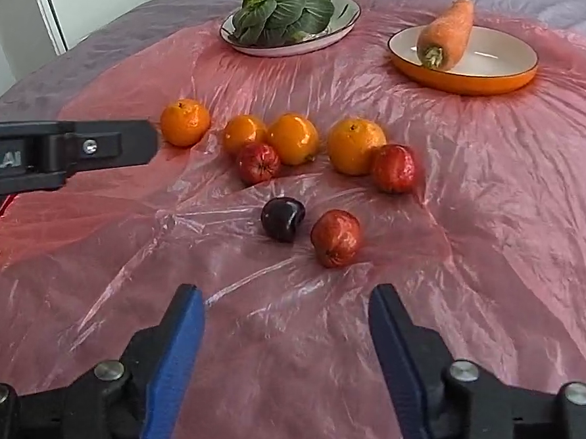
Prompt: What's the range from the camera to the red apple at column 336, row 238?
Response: ~9.0 inches

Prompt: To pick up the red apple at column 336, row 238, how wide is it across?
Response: ~1.1 inches

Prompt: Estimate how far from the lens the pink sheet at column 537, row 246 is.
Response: ~8.2 inches

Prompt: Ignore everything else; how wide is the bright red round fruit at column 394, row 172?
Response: ~1.2 inches

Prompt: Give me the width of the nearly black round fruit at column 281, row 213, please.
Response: ~1.0 inches

